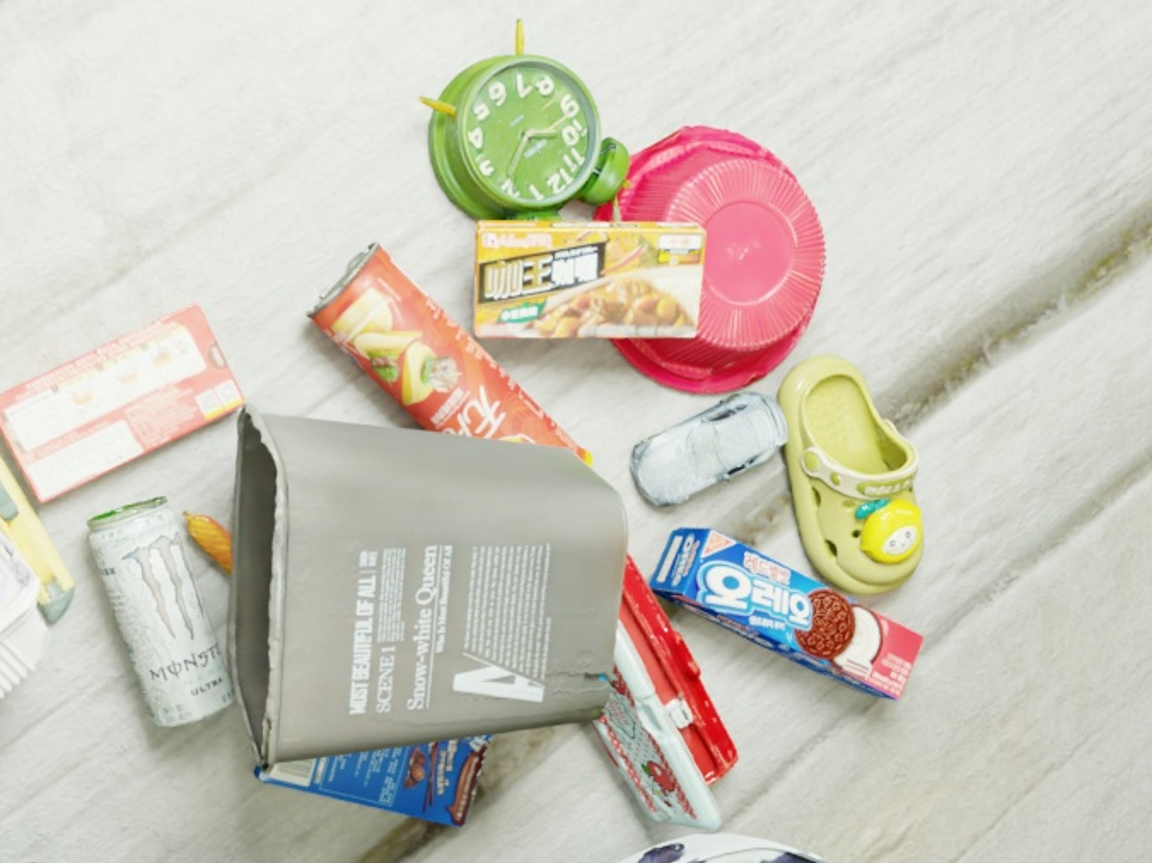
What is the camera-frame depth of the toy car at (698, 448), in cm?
115.4
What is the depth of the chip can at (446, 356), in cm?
107.2
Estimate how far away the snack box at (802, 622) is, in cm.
117.5
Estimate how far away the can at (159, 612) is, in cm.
103.6
